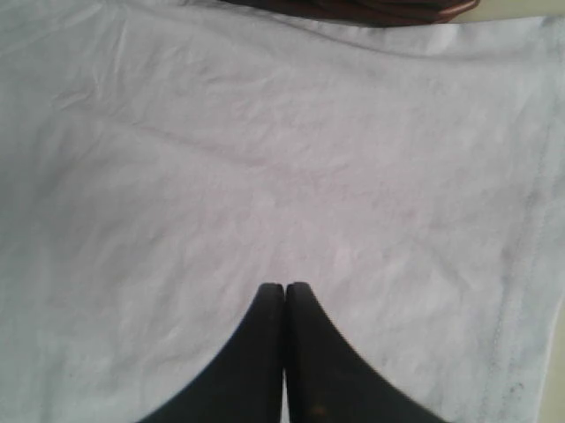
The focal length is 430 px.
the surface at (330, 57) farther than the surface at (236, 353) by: 0.165m
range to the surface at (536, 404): 0.178m
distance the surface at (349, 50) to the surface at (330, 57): 0.011m
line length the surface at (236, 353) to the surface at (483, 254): 0.153m
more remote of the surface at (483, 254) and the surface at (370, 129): The surface at (370, 129)
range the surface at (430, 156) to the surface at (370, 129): 0.034m
